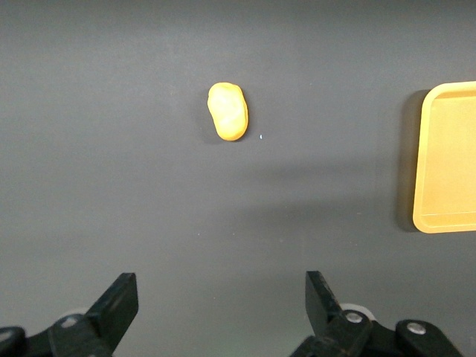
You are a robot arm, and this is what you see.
- Measured from the camera, what are the coordinates of the potato along x right, y down, z forward? Please use metres.
= -0.020, -0.113, 0.463
